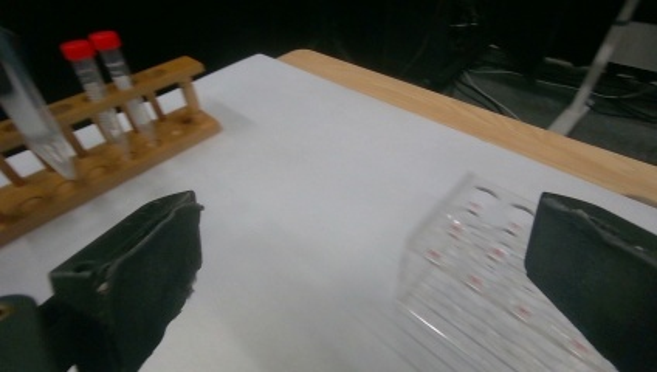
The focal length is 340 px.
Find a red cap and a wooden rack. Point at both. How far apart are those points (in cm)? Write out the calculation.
Red cap: at (106, 41), depth ≈ 29.4 cm
Wooden rack: at (39, 196), depth ≈ 31.9 cm
Offset across the image ≈ 15.9 cm
Depth offset = 31.9 - 29.4 = 2.5 cm
Straight-line distance = sqrt(offset across the image^2 + depth offset^2) = sqrt(15.9^2 + 2.5^2) = 16.1 cm
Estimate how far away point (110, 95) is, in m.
0.310
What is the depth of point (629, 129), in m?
1.373
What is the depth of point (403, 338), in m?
0.222
